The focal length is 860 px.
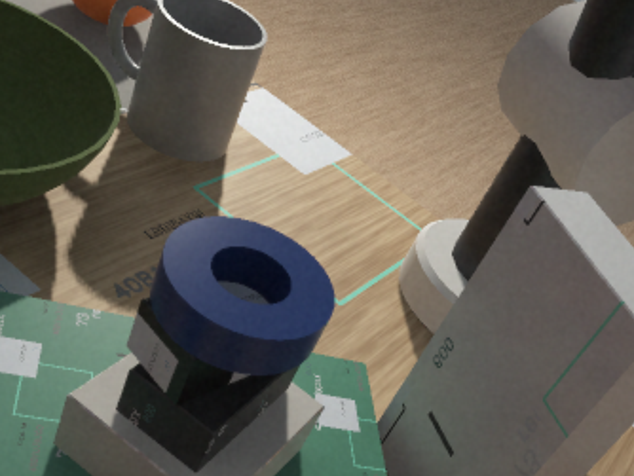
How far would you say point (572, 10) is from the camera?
50.3cm

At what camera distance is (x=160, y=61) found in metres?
0.569

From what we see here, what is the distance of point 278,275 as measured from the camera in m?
0.340

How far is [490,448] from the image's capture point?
376 mm

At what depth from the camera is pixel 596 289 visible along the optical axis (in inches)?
12.99

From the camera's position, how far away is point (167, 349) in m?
0.317

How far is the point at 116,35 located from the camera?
61.7 centimetres

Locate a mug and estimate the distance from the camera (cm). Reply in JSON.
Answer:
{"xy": [188, 71], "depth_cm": 56.3}

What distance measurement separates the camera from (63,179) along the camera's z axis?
1.526ft
